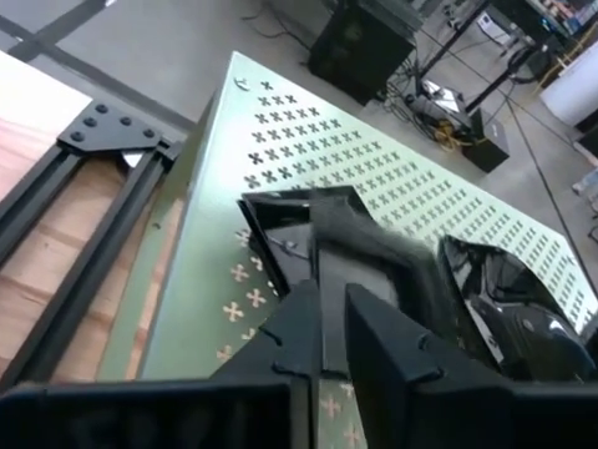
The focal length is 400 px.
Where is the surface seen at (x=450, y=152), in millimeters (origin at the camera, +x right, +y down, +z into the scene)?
(1079, -510, 2870)

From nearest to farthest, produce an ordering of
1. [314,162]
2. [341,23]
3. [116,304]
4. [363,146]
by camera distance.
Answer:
[314,162], [363,146], [116,304], [341,23]

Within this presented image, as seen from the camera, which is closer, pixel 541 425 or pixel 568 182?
pixel 541 425

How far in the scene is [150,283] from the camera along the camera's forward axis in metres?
0.278

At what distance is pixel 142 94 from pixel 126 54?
280 mm

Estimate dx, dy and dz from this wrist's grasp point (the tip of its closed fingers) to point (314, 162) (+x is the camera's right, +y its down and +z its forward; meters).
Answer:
(-0.003, -0.051, 0.093)

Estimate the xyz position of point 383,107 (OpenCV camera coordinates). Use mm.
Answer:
(584, -808, 2804)

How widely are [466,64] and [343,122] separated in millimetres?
4071

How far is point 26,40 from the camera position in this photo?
161.6cm

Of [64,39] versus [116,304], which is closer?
[116,304]

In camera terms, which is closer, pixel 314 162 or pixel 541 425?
pixel 541 425

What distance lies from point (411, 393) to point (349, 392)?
0.074 meters

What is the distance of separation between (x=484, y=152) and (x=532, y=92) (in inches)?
91.91

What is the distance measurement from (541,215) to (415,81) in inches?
53.71

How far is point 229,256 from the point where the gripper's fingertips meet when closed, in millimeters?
49

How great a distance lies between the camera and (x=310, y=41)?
2.864m

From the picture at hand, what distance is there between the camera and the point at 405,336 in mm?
73

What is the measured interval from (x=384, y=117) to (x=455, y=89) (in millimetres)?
955

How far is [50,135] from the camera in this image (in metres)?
0.317

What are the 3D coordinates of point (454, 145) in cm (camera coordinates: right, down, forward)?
(112.4, -57.3, 291.7)

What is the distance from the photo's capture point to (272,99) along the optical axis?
0.217 m

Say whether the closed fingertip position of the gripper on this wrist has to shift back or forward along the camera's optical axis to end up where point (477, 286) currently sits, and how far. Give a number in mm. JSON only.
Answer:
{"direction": "forward", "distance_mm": 74}

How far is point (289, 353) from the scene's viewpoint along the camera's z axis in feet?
0.217

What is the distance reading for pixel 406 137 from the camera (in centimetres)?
268.9

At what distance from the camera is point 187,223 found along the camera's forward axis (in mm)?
142

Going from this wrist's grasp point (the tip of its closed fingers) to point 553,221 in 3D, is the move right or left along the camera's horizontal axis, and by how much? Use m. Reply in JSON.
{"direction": "right", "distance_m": 1.863}

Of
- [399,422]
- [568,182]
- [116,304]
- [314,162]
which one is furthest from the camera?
[568,182]
